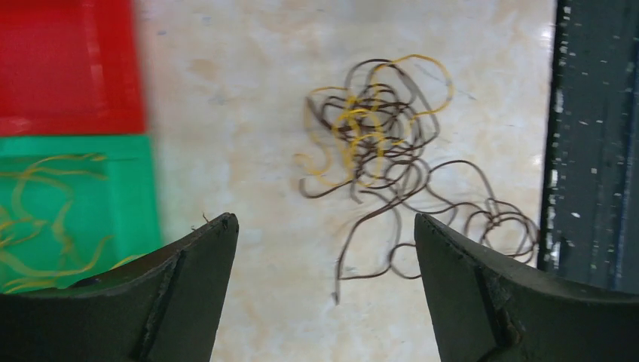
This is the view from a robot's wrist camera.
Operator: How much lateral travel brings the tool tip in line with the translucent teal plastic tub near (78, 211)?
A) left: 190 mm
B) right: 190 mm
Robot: A
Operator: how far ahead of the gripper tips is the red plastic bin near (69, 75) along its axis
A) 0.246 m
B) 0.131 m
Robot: B
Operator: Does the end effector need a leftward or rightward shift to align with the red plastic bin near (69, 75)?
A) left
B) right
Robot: A
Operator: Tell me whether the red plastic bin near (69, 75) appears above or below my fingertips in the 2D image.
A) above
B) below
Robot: A
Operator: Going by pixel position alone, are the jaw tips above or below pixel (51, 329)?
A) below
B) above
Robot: B
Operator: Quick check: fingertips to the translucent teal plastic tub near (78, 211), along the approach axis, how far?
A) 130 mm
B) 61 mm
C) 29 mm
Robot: B
